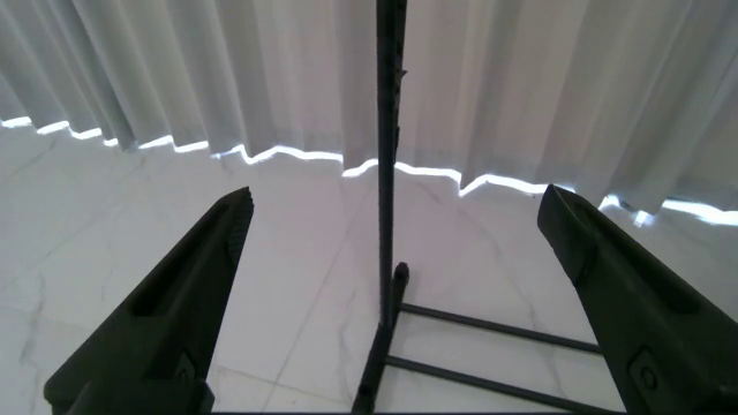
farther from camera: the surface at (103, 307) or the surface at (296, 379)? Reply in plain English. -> The farther one is the surface at (103, 307).
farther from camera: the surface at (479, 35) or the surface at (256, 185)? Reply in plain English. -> The farther one is the surface at (256, 185).
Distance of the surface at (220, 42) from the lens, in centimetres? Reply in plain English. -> Its depth is about 119.7 cm.
